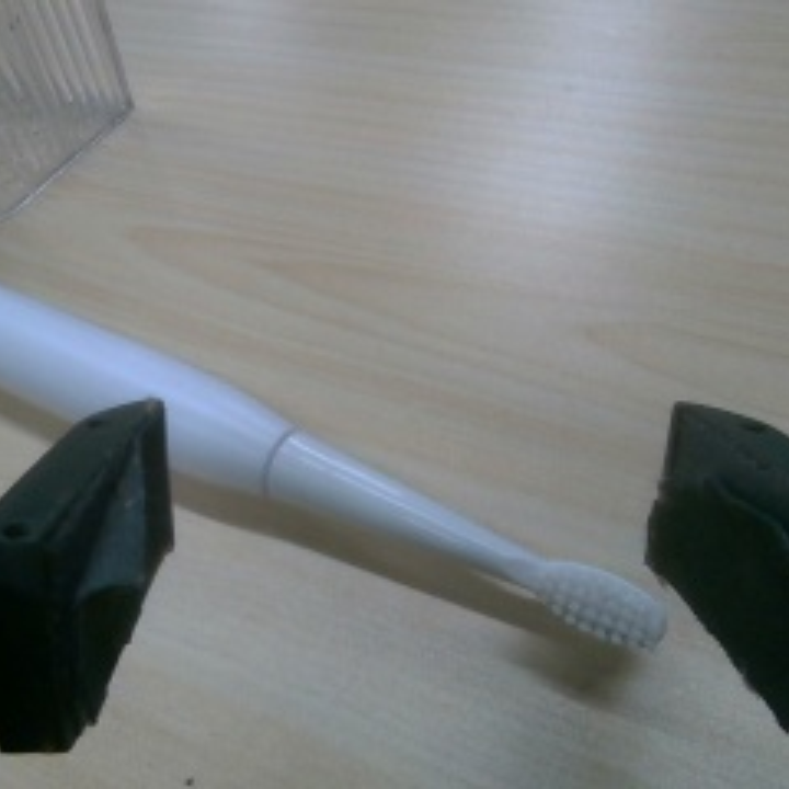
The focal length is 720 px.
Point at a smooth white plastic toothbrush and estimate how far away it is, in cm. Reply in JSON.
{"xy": [31, 350], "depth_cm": 17.7}
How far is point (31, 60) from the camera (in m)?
0.231
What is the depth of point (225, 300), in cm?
20.9
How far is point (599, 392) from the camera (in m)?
0.177
